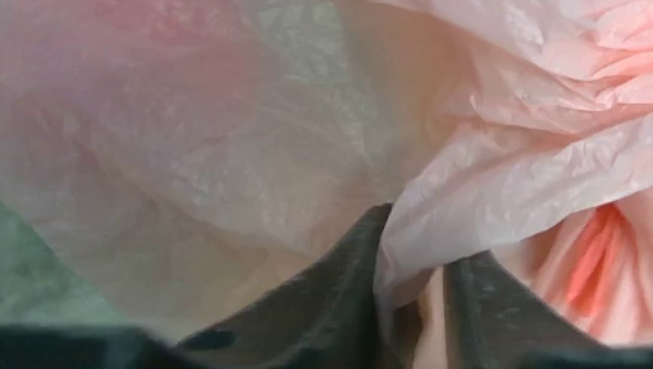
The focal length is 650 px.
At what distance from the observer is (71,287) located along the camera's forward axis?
226 mm

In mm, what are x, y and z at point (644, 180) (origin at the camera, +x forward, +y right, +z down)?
(116, 61, 0)

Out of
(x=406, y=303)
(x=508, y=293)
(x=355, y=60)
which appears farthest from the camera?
(x=355, y=60)

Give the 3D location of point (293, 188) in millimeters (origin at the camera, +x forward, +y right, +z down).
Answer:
(153, -7, 1)

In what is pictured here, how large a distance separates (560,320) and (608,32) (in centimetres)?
6.4

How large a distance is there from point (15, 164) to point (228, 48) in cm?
6.7

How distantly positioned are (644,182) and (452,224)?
0.131ft

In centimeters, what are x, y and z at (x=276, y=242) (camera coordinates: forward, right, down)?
(15.7, -1.1, 1.3)

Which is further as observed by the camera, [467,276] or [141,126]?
[141,126]

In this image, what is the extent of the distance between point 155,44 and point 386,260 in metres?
0.086

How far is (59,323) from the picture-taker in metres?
0.233

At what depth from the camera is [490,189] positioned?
0.111m

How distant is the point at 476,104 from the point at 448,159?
0.043ft

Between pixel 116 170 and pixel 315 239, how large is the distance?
54mm

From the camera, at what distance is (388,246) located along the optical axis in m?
0.111

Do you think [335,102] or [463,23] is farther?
[335,102]

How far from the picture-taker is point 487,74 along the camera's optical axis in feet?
0.402

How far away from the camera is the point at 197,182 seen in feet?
0.521

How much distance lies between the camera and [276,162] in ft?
0.504

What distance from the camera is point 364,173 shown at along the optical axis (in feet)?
0.479

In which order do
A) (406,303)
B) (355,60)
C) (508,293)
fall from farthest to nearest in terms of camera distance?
1. (355,60)
2. (406,303)
3. (508,293)

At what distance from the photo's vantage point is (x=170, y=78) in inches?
6.35
